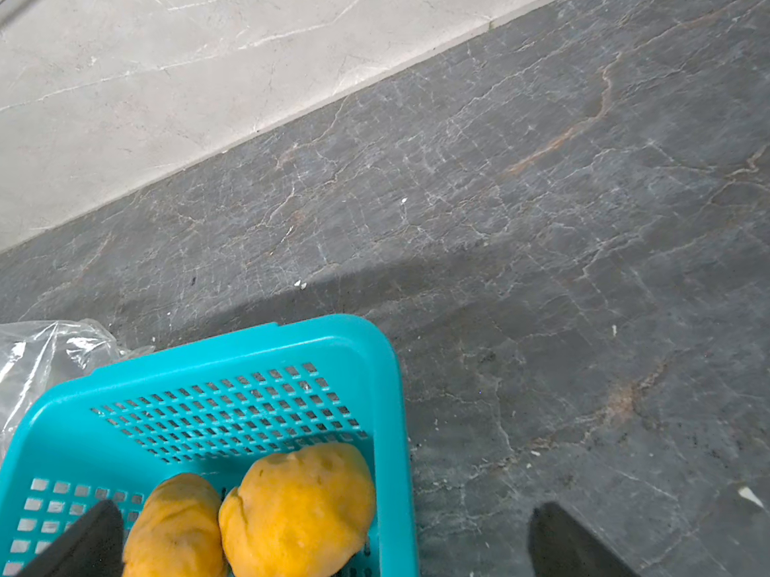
Query: how far sideways is the teal basket located at <203, 406> from the tool tip
Result: My estimate is 7.9 cm left.
Query: What's the approach-axis offset to the teal basket located at <203, 406> from the fingertips?
Result: The teal basket located at <203, 406> is 14.1 cm ahead.
